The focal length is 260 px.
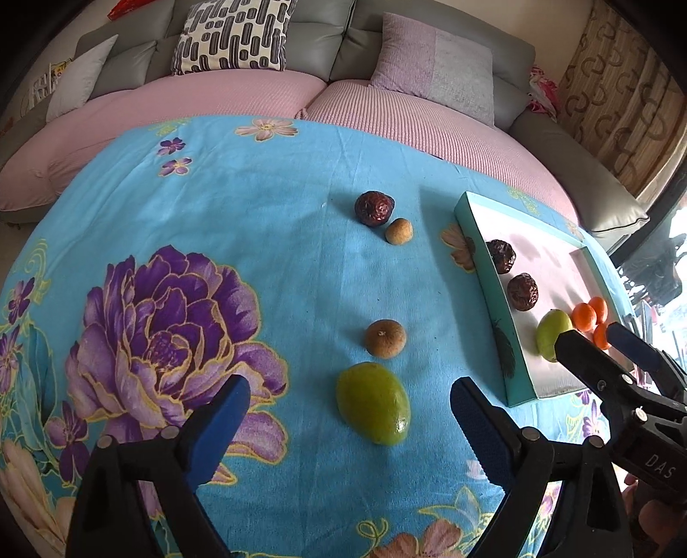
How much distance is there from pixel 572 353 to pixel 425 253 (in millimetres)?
158

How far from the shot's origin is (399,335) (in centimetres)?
16.0

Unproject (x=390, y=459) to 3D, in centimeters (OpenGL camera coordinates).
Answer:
(2.5, -9.3, -13.5)

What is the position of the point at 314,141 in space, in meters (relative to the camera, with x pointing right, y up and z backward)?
(-0.042, 0.206, -0.291)

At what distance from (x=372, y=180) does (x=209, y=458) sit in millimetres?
285

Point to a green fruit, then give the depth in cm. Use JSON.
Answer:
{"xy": [372, 403], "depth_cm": 12.6}

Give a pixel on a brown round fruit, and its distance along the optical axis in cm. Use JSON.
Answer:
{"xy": [385, 338], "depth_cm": 15.7}

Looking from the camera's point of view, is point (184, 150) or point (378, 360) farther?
point (184, 150)

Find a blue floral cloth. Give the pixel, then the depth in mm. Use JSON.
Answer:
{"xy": [193, 240], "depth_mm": 181}

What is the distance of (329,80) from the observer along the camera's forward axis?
66.6 cm

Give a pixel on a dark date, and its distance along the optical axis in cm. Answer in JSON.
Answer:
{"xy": [373, 207], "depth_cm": 21.4}

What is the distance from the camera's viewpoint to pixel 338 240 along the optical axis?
0.214 meters

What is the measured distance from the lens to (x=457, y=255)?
0.241 m

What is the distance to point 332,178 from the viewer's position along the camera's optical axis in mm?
257

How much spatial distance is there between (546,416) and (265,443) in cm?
22.6

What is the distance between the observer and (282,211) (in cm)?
21.8

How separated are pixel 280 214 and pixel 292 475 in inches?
7.80

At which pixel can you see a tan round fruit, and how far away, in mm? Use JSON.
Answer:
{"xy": [399, 231], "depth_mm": 217}

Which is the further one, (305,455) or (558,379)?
(558,379)

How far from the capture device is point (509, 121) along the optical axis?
2.237ft

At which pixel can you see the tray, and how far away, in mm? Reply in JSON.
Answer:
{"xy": [484, 283], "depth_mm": 215}

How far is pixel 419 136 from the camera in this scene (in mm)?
398

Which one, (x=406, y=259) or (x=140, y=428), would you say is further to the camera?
(x=406, y=259)
